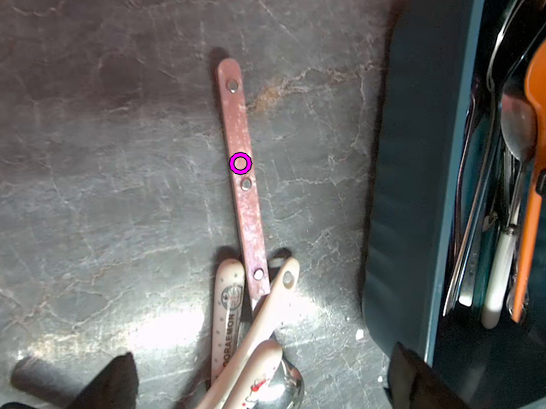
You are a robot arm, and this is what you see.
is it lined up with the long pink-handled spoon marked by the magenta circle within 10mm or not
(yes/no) no
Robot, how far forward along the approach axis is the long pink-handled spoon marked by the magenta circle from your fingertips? 90mm
